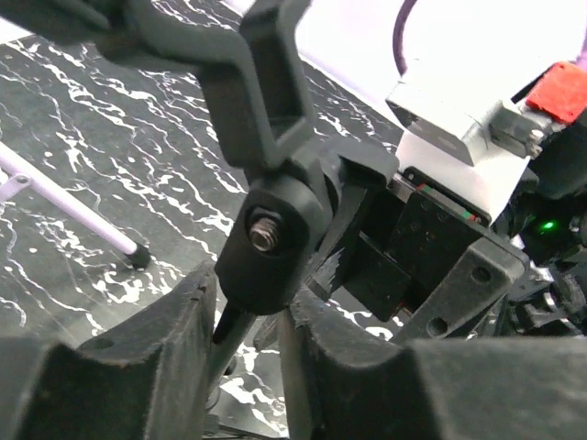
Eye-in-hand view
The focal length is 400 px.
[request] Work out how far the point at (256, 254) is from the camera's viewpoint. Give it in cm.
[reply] 10 centimeters
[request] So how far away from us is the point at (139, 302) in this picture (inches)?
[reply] 14 inches
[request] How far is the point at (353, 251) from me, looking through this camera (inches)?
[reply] 10 inches
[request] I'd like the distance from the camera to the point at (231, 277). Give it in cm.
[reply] 10 centimeters
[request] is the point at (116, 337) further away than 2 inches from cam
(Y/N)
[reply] Y
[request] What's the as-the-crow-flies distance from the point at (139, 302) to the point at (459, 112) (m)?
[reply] 0.31 meters
